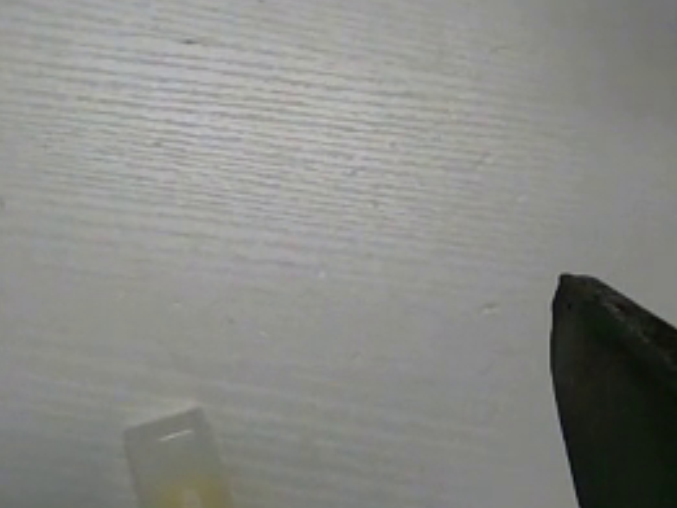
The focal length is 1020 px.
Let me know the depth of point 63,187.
29.9 centimeters
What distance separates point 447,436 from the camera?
31.7 centimeters
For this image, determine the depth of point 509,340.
32.3 centimeters
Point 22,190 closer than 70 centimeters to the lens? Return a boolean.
true
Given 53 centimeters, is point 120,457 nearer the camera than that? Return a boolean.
true
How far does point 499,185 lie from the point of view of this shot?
32.5 centimeters
